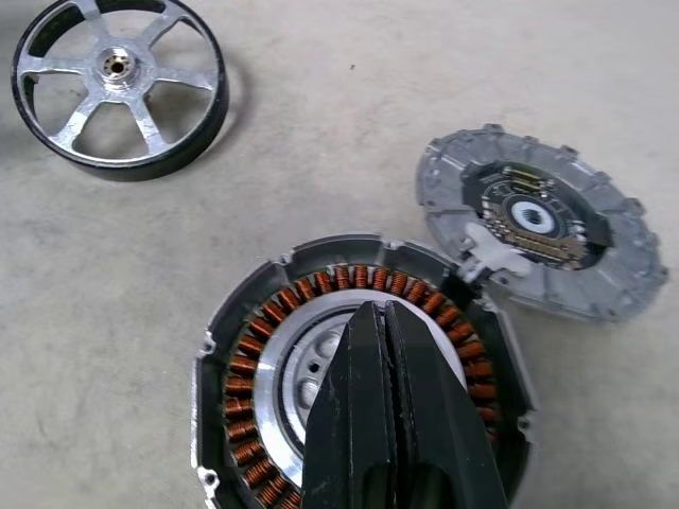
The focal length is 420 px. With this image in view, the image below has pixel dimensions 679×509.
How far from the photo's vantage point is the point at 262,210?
165mm

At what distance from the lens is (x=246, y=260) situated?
15.4cm

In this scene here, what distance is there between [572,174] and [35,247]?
20.8 cm

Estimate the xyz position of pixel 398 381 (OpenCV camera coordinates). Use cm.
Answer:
(1.1, 2.2, 7.3)

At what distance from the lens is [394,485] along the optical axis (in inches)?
2.37

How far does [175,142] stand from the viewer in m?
0.16

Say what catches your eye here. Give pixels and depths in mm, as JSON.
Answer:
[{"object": "lid", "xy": [552, 244], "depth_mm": 140}, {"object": "motor housing", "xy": [284, 395], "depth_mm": 111}]

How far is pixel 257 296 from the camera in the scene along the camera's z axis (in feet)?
0.41

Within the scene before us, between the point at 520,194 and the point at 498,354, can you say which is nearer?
the point at 498,354

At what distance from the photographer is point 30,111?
15.8 centimetres

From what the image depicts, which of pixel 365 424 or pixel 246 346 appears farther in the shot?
pixel 246 346

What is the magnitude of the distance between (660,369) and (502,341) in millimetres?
66

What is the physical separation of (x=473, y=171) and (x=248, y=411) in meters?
0.11

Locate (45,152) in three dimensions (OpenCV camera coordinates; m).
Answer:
(-0.125, -0.044, 0.179)

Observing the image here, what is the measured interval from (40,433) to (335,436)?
11.3 cm

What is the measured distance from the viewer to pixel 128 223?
16.2 cm

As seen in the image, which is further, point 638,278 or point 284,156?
point 284,156

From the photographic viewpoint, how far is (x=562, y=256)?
138 mm
